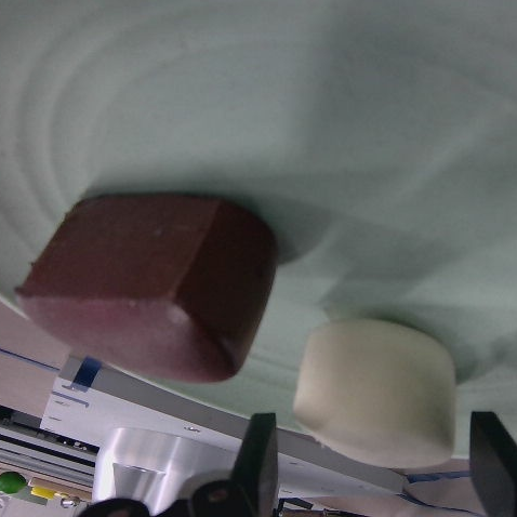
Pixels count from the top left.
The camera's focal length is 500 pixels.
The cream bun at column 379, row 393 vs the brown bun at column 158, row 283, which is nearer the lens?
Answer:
The brown bun.
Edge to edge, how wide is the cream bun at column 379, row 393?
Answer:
4.8 cm.
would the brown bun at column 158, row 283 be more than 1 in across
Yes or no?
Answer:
Yes.
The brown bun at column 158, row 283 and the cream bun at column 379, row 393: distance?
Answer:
7.0 cm.
